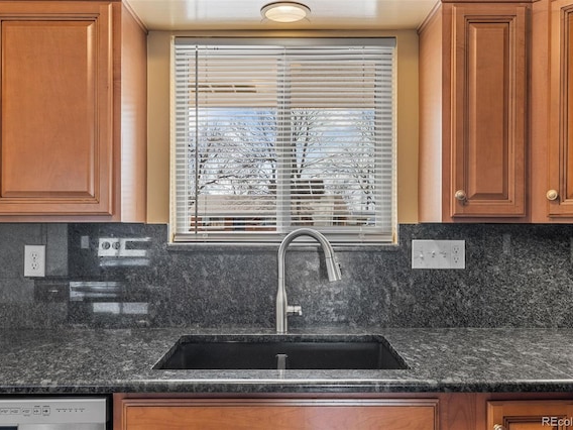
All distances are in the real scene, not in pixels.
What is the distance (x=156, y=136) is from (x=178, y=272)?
56 centimetres

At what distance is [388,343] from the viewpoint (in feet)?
5.13

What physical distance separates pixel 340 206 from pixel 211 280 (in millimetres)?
599

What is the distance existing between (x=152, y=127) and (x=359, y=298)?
3.54 feet

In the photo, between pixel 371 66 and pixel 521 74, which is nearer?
pixel 521 74

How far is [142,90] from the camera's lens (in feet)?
5.87

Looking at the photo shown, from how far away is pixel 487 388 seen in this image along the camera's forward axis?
1156 millimetres

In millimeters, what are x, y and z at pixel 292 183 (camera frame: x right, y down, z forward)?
(23, -130, 1859)

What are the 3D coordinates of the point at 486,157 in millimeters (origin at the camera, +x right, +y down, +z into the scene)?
(674, -192, 1527)

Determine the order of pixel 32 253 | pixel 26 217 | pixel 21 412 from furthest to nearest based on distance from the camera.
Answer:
pixel 32 253, pixel 26 217, pixel 21 412

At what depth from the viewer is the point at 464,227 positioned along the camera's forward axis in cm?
179

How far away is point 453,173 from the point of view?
153 centimetres

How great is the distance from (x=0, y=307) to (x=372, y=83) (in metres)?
1.72

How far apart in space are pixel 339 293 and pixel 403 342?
13.0 inches

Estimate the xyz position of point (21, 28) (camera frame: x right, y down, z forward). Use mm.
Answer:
(-866, -609, 1478)

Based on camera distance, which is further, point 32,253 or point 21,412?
point 32,253

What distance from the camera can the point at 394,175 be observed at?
185cm

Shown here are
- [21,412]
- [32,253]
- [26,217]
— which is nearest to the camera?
[21,412]

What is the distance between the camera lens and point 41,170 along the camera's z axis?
147 centimetres

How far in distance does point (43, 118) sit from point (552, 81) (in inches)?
65.9

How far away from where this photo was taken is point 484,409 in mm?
1192

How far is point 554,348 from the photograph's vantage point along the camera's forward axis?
1.47 metres

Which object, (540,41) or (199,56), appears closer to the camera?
(540,41)
